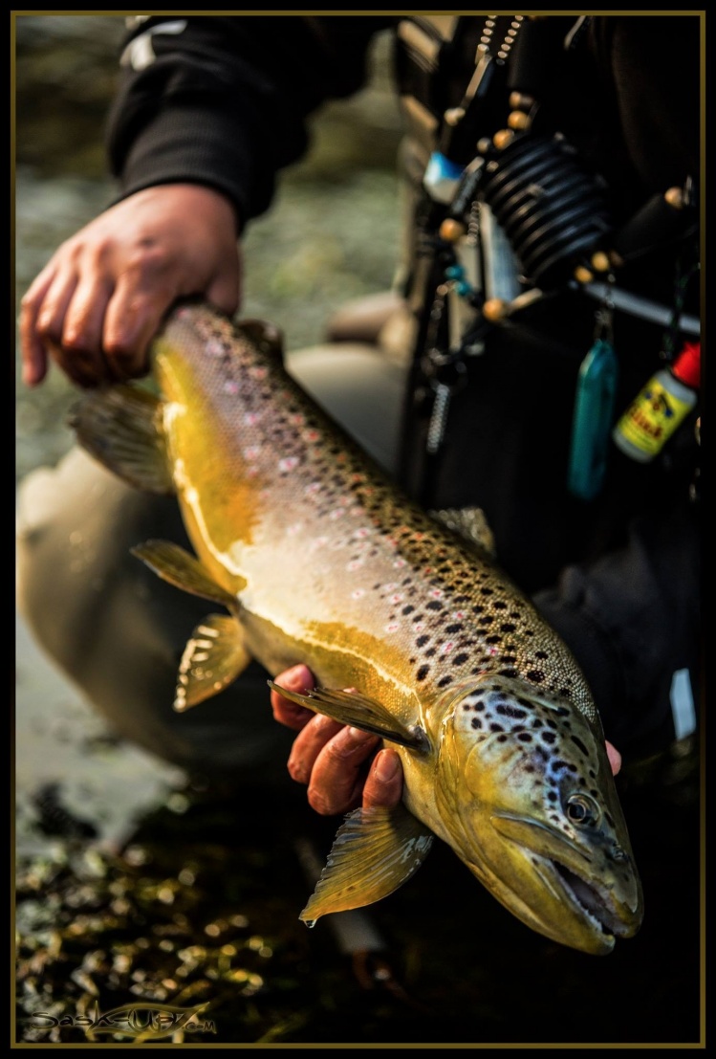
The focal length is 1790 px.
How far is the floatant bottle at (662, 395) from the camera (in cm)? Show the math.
Edges: (700, 345), (619, 450)
Physical size: about 6.8 cm
Apparent size = sqrt((700 - 619)^2 + (450 - 345)^2) = 133 px
Depth = focal length * physical size / apparent size = 1790 * 6.8 / 133 = 91.5 cm
